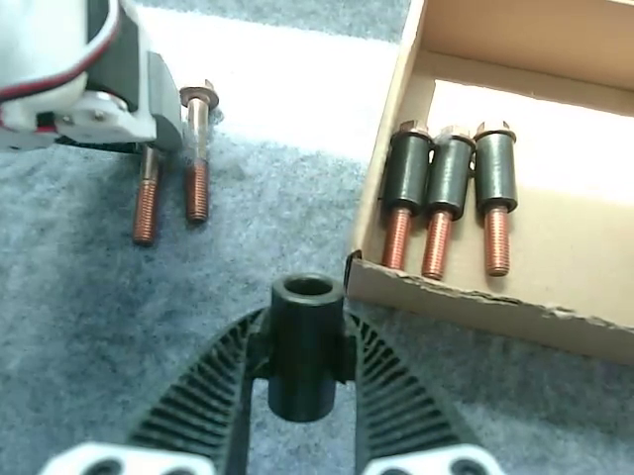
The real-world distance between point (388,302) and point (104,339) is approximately 117mm.
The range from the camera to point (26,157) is 217mm.
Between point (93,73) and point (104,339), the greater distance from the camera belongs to point (104,339).
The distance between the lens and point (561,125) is 231mm.
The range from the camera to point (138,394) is 175mm.
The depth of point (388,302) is 183mm.
